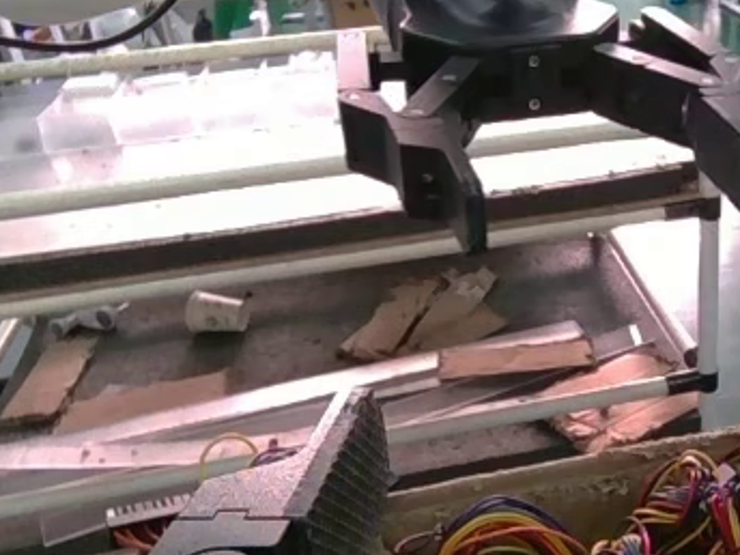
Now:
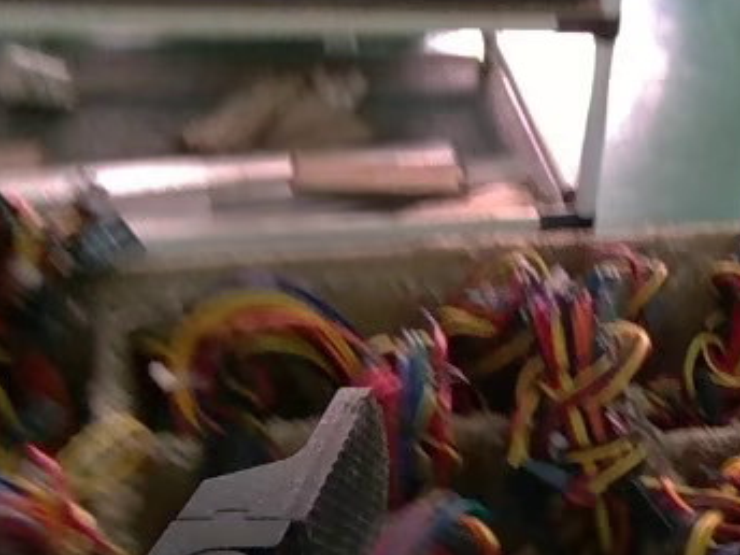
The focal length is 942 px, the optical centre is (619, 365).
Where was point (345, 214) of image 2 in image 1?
[489, 398]
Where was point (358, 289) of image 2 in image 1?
[559, 492]
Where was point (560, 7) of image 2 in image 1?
[665, 198]
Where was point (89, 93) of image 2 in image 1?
[257, 314]
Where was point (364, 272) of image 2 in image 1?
[563, 480]
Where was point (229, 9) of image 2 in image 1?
[386, 242]
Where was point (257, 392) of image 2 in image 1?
out of view
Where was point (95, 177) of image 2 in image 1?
[275, 392]
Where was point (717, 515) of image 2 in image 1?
out of view
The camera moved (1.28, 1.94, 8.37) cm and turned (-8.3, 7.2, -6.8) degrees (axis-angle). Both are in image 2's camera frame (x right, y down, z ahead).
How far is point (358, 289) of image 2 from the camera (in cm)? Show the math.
In image 1: (559, 492)
Lens distortion: small
Corrected for the turn = (559, 492) rotated by (8.3, -7.2, 6.8) degrees = (433, 341)
Shift in x = 433 − 358 = 75 px
Pixels from centre = 433 − 619 = -186 px
Depth = (focal length × move right − pixels from centre × move ahead) / shift = (942 × 1.28 − (-186) × 8.37) / 75 = (1205.76 − (-1556.82)) / 75 = 2762.58 / 75 = 36.8 cm
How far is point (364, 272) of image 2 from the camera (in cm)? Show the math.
In image 1: (563, 480)
Lens distortion: small
Corrected for the turn = (563, 480) rotated by (8.3, -7.2, 6.8) degrees = (438, 329)
Shift in x = 438 − 364 = 74 px
Pixels from centre = 438 − 619 = -181 px
Depth = (focal length × move right − pixels from centre × move ahead) / shift = (942 × 1.28 − (-181) × 8.37) / 74 = (1205.76 − (-1514.97)) / 74 = 2720.73 / 74 = 36.8 cm
